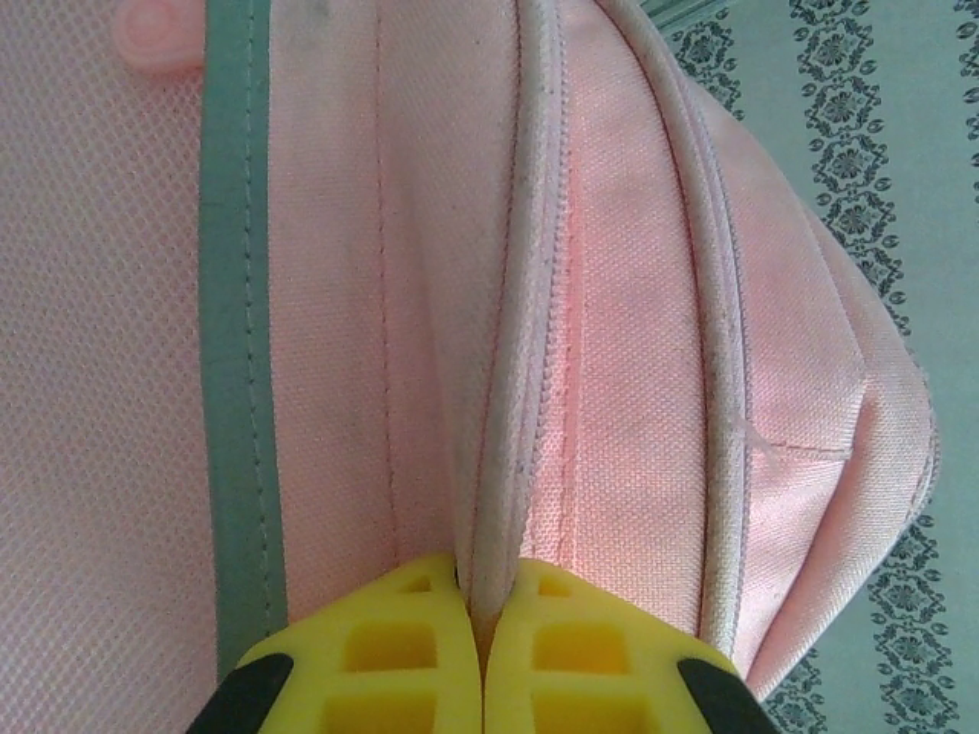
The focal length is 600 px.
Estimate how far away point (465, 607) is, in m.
0.073
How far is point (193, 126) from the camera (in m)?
0.095
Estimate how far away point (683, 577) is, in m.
0.108
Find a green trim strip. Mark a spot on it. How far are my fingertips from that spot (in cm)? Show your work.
Where the fingertips would meet: pixel (496, 589), depth ≈ 9.3 cm
Green trim strip: pixel (236, 373), depth ≈ 9.4 cm
Forward = object depth - fingertip depth = 9.4 - 9.3 = 0.1 cm
Right of the fingertips ≈ -4.1 cm
Down from the fingertips ≈ -3.3 cm
Straight-line distance = √(forward² + right² + down²) = √(0.1² + (-4.1)² + (-3.3)²) = 5.3 cm
